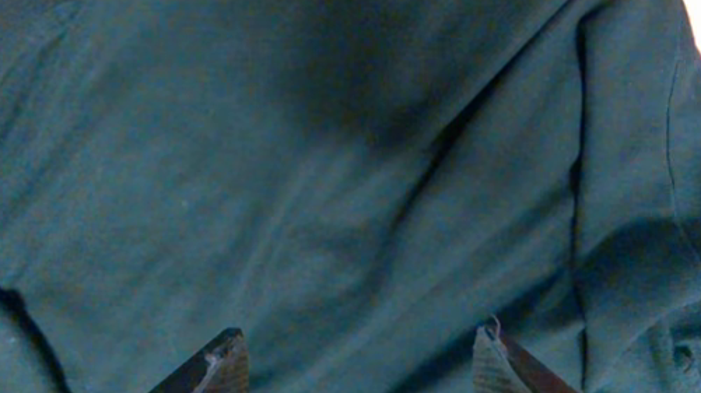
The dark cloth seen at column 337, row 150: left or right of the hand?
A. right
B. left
B
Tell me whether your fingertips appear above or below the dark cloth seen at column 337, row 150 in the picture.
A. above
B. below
B
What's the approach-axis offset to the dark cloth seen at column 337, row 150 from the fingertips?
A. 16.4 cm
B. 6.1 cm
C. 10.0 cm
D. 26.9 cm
A
